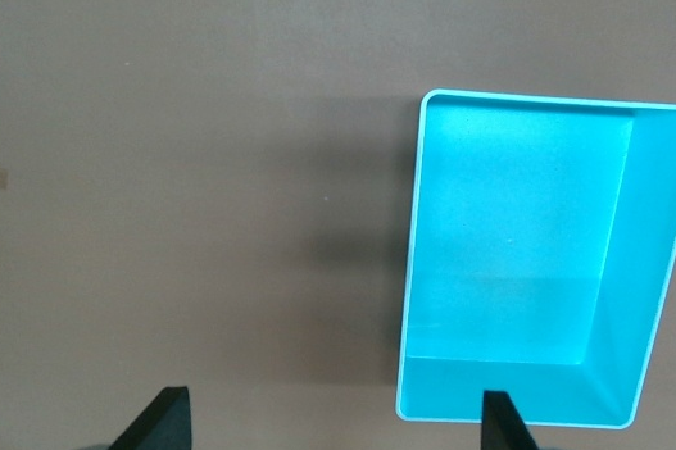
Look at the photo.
**What's the forward offset of the plain cyan bin at (552, 201) from the fingertips along the tool axis? Answer in a sentence.**
The approach depth from the fingertips to the plain cyan bin at (552, 201) is about 0.373 meters.

**Left or right: which way must the jaws travel to line up with the plain cyan bin at (552, 201)? Answer in a sentence.**
In this image, the plain cyan bin at (552, 201) sits on the gripper's right.

**How far above or below the gripper's pointing line does the plain cyan bin at (552, 201) sit in the in-hand camera? Answer in a sentence.**
To line the gripper up with the plain cyan bin at (552, 201) in its own frame, it must move 0.039 meters up.

